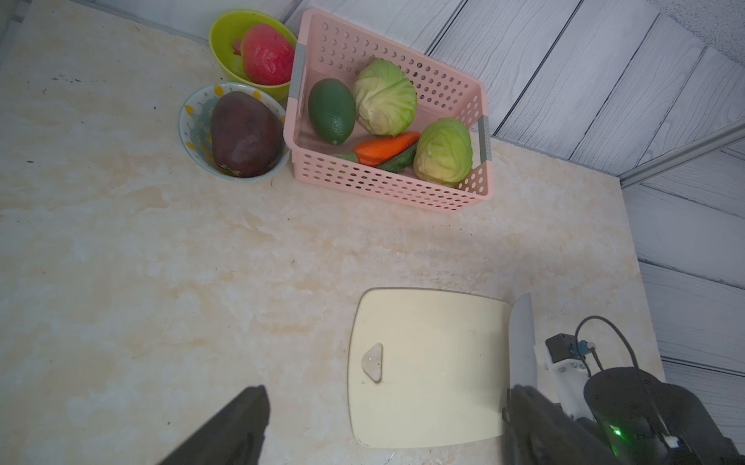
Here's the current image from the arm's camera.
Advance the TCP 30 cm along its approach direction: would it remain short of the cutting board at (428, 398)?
no
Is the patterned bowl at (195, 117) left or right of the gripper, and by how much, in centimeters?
21.0 cm left
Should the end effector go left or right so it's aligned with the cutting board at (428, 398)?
right
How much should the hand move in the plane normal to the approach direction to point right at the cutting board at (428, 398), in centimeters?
7.0 cm right and 25.7 cm down
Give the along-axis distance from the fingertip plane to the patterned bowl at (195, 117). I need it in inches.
10.4 in
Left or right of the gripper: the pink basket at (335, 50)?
left
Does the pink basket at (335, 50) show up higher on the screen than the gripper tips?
yes
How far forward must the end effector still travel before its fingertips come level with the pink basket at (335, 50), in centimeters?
40.8 cm
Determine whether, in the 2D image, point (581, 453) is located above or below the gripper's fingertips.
below
